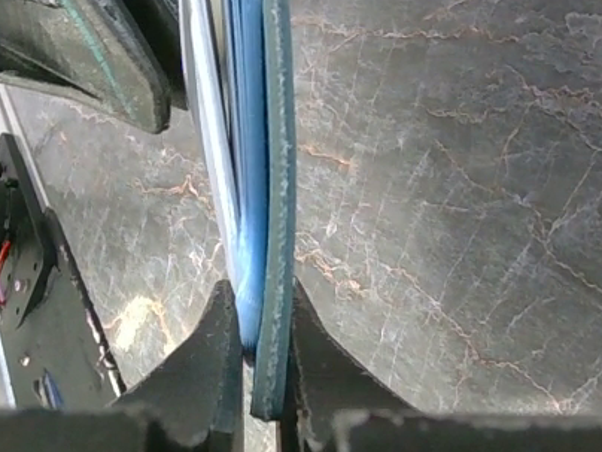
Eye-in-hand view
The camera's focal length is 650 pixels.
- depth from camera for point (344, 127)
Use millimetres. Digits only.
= 240
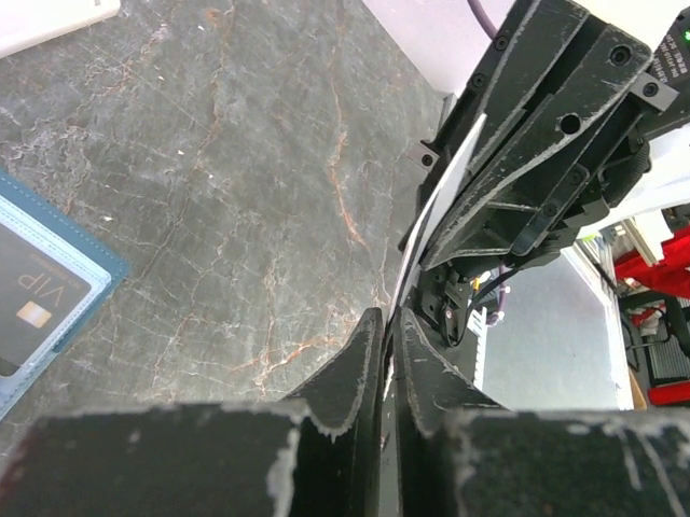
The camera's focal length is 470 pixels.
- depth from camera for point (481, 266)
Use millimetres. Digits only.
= 473
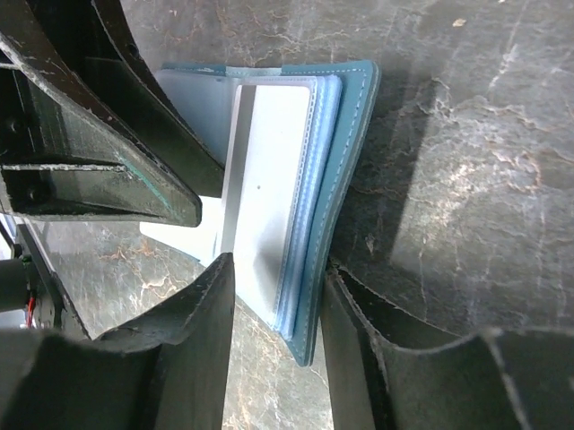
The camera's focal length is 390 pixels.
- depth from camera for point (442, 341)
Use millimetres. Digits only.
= 70
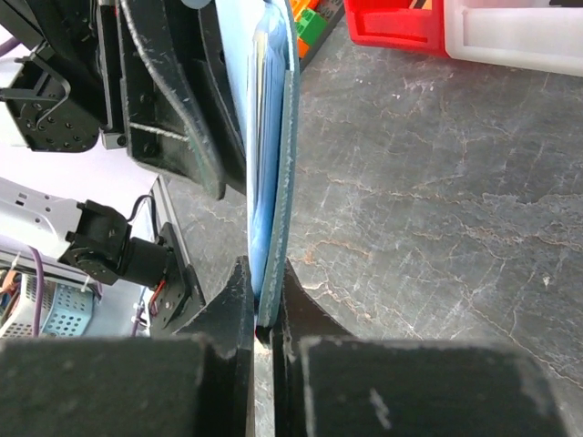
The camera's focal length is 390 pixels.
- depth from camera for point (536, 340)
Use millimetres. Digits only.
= 188
